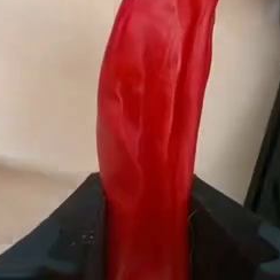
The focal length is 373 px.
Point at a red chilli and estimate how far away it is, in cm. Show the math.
Pixel: (160, 86)
Edge pixels: (98, 110), (198, 124)
Span in pixels = sqrt((198 - 98)^2 + (124 - 110)^2) = 101 px
Physical span ≈ 2.4 cm
Distance = focal length * physical span / span in pixels = 373 * 2.4 / 101 = 8.9 cm
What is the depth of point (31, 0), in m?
0.177
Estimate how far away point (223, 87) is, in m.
0.197
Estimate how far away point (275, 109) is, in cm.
19.8
